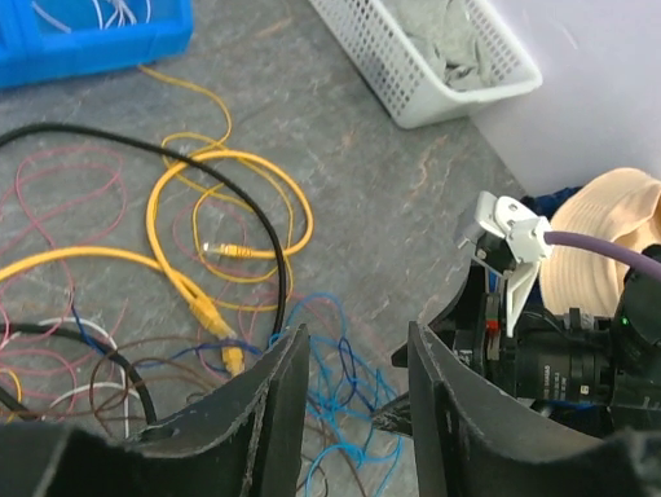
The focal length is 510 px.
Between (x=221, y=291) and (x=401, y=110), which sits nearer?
(x=221, y=291)

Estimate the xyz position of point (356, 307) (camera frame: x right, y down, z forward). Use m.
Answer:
(0.025, 0.057, 0.489)

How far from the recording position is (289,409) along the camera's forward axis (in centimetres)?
10.6

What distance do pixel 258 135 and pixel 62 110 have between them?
0.586ft

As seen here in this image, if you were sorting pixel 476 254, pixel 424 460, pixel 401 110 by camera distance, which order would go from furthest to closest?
pixel 401 110
pixel 476 254
pixel 424 460

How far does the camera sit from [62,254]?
14.96 inches

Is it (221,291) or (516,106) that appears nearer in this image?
(221,291)

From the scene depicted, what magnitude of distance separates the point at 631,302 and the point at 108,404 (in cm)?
32.6

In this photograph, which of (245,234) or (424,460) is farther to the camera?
(245,234)

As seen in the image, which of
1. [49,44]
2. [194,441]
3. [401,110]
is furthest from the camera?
[401,110]

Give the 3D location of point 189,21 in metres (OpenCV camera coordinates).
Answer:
(-0.130, -0.211, 0.488)

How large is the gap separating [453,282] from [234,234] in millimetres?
256

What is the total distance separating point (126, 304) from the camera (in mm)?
389

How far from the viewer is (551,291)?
1.818 ft

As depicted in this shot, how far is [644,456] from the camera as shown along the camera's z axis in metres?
0.031

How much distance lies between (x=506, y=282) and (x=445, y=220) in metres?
0.340

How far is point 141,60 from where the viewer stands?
0.486m

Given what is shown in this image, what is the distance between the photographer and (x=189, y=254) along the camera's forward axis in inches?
17.04

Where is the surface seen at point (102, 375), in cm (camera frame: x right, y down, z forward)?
(-15.6, 8.8, 35.3)

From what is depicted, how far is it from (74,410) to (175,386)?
66 millimetres

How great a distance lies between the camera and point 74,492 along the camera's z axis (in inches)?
1.41

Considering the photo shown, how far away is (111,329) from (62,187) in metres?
0.125

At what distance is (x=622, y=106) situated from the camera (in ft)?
2.177
